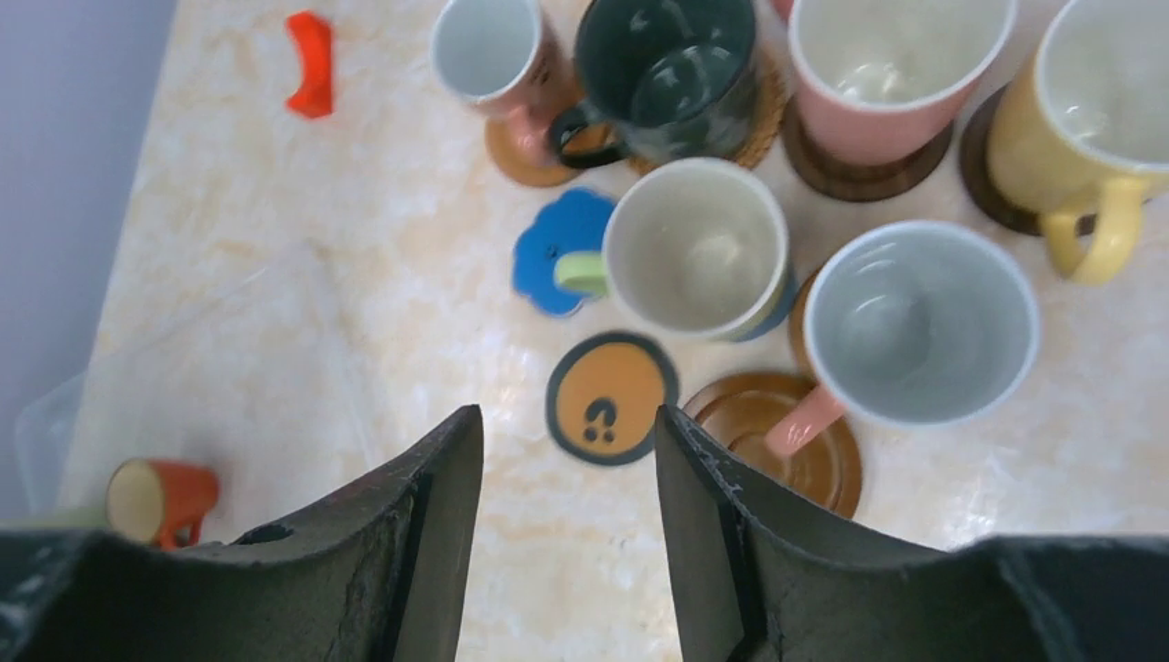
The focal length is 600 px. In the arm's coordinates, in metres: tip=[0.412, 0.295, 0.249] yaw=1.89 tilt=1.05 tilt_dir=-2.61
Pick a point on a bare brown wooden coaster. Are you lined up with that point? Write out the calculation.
Bare brown wooden coaster: pixel (757, 155)
Spot straight below the gripper: (705, 417)
Gap right in the image ≈ 0.038 m
Gap up in the image ≈ 0.155 m
Image right, in the arm's axes = (cos(yaw), sin(yaw)) = (cos(1.89), sin(1.89)) = (-0.314, 0.949)
Image up, in the arm's axes = (-sin(yaw), cos(yaw)) = (-0.949, -0.314)
Move = gap right × image right + gap up × image up = 0.038 × (-0.314, 0.949) + 0.155 × (-0.949, -0.314) = (-0.159, -0.013) m
Goal = tip + move = (0.412, 0.295) + (-0.159, -0.013) = (0.253, 0.282) m
Distance to move = √((-0.159)² + (-0.013)²) = 0.160 m
Lined up (within 0.02 m)? 0.160 ≥ 0.02, so no
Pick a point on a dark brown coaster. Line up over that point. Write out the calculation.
Dark brown coaster: pixel (745, 403)
Spot straight below the gripper: (705, 417)
Gap right in the image ≈ 0.025 m
Gap up in the image ≈ 0.008 m
Image right, in the arm's axes = (cos(yaw), sin(yaw)) = (cos(1.89), sin(1.89)) = (-0.314, 0.949)
Image up, in the arm's axes = (-sin(yaw), cos(yaw)) = (-0.949, -0.314)
Move = gap right × image right + gap up × image up = 0.025 × (-0.314, 0.949) + 0.008 × (-0.949, -0.314) = (-0.015, 0.021) m
Goal = tip + move = (0.412, 0.295) + (-0.015, 0.021) = (0.397, 0.316) m
Distance to move = √((-0.015)² + 0.021²) = 0.026 m
Lined up already (within 0.02 m)? 0.026 ≥ 0.02, so no
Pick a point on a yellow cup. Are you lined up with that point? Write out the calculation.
Yellow cup: pixel (1077, 145)
Spot straight below the gripper: (705, 417)
Gap right in the image ≈ 0.156 m
Gap up in the image ≈ 0.098 m
Image right, in the arm's axes = (cos(yaw), sin(yaw)) = (cos(1.89), sin(1.89)) = (-0.314, 0.949)
Image up, in the arm's axes = (-sin(yaw), cos(yaw)) = (-0.949, -0.314)
Move = gap right × image right + gap up × image up = 0.156 × (-0.314, 0.949) + 0.098 × (-0.949, -0.314) = (-0.142, 0.117) m
Goal = tip + move = (0.412, 0.295) + (-0.142, 0.117) = (0.270, 0.412) m
Distance to move = √((-0.142)² + 0.117²) = 0.184 m
Lined up (within 0.02 m)? 0.184 ≥ 0.02, so no
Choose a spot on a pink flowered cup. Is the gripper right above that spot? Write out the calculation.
Pink flowered cup: pixel (891, 55)
Spot straight below the gripper: (705, 417)
Gap right in the image ≈ 0.111 m
Gap up in the image ≈ 0.194 m
Image right, in the arm's axes = (cos(yaw), sin(yaw)) = (cos(1.89), sin(1.89)) = (-0.314, 0.949)
Image up, in the arm's axes = (-sin(yaw), cos(yaw)) = (-0.949, -0.314)
Move = gap right × image right + gap up × image up = 0.111 × (-0.314, 0.949) + 0.194 × (-0.949, -0.314) = (-0.219, 0.044) m
Goal = tip + move = (0.412, 0.295) + (-0.219, 0.044) = (0.193, 0.339) m
Distance to move = √((-0.219)² + 0.044²) = 0.223 m
Lined up (within 0.02 m)? 0.223 ≥ 0.02, so no
